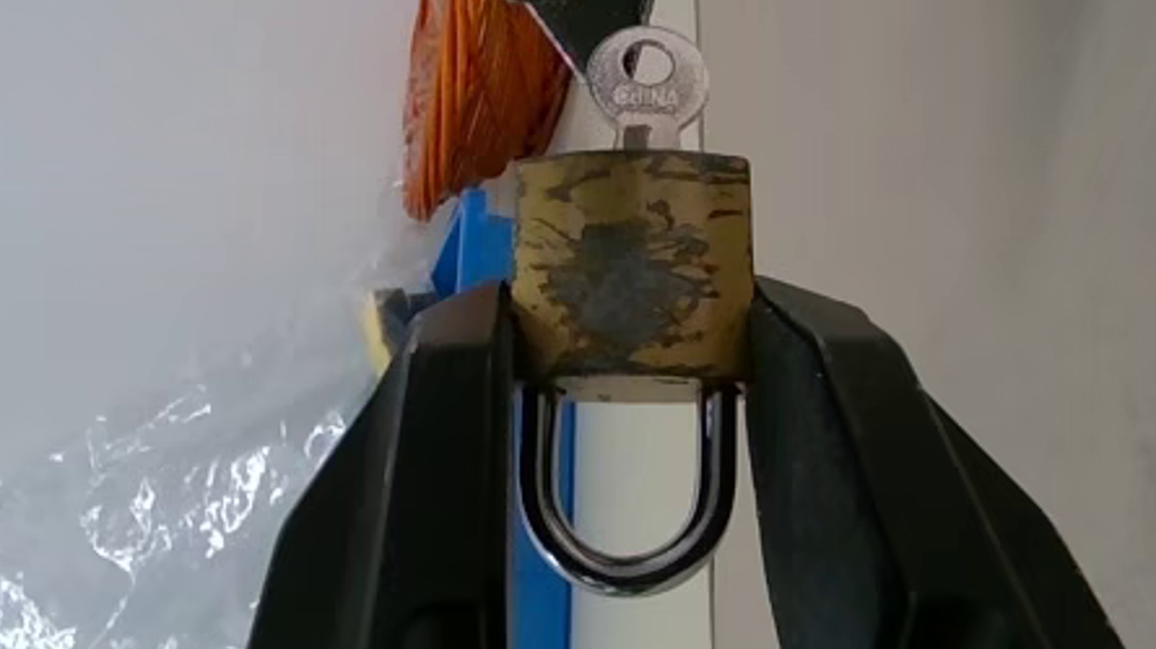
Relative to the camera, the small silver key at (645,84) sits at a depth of 10 centimetres.
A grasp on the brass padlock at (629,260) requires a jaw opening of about 2 centimetres.
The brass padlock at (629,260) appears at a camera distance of 9 centimetres.
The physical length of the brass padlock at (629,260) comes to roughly 6 centimetres.
